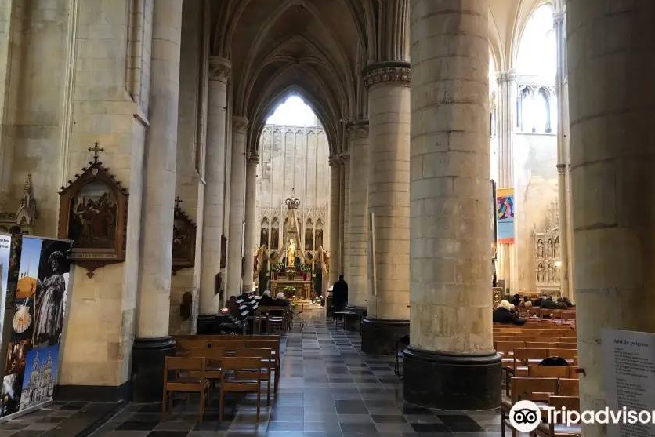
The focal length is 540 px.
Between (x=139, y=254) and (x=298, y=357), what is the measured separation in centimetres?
531

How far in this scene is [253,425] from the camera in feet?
22.2

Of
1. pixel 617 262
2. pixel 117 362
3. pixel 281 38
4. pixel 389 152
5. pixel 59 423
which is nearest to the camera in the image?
pixel 617 262

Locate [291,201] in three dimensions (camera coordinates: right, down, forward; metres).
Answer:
(-2.56, -1.24, 38.52)

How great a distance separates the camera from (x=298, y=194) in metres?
43.4

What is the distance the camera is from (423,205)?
332 inches

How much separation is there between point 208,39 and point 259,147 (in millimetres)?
27952

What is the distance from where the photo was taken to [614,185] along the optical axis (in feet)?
12.4

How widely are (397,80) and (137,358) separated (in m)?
9.58

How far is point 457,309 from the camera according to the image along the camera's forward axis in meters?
8.00

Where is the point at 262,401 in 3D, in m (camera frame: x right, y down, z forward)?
(-0.98, 2.74, 8.06)

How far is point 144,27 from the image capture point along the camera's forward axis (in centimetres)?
859

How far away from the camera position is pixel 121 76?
8.21 m

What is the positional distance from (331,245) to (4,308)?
82.0 feet

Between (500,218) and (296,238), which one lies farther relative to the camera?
(296,238)

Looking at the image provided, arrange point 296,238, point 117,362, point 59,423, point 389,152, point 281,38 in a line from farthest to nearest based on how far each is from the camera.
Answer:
1. point 296,238
2. point 281,38
3. point 389,152
4. point 117,362
5. point 59,423

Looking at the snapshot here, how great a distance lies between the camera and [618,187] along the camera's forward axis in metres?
3.77

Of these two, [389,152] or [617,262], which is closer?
[617,262]

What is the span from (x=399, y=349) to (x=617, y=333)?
10.0 meters

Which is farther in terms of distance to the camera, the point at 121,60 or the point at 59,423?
the point at 121,60

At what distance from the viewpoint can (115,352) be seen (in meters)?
7.80

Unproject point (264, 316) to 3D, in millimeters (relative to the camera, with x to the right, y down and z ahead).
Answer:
(-2075, 3224, 17664)

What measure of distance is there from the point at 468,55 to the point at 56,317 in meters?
7.17
